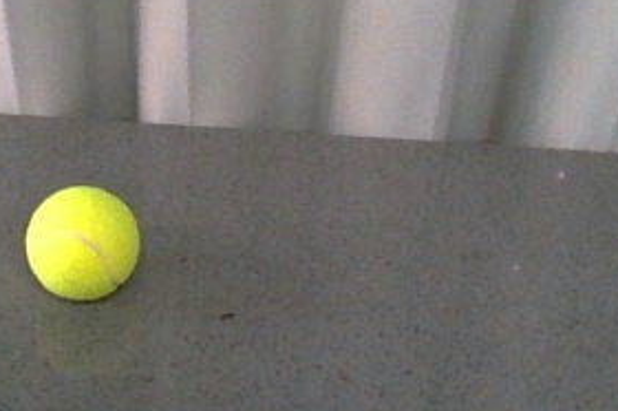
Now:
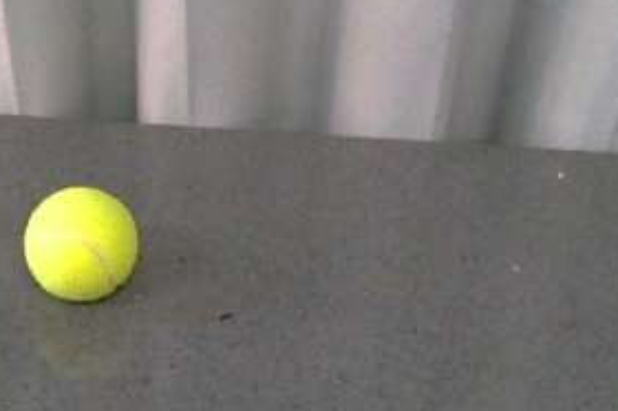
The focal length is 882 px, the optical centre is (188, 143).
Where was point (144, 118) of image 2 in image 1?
[145, 117]
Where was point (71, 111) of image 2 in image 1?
[72, 110]
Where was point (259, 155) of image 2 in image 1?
[260, 155]
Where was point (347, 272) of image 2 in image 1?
[348, 272]
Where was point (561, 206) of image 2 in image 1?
[562, 206]
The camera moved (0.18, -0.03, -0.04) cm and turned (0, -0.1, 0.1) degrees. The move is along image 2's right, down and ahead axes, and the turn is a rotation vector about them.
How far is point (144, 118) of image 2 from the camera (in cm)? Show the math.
Match in image 1: (145, 117)
Lens distortion: small
With the camera's turn undone = (145, 117) rotated by (0, 0.1, -0.1) degrees = (146, 117)
Disparity in x = 146 - 144 = 2 px, too small to triangulate
Depth ~ 74.0 cm
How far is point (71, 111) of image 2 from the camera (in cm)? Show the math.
Match in image 1: (72, 110)
Lens distortion: small
With the camera's turn undone = (72, 110) rotated by (0, 0.1, -0.1) degrees = (74, 110)
Disparity in x = 74 - 71 = 3 px, too small to triangulate
Depth ~ 75.3 cm
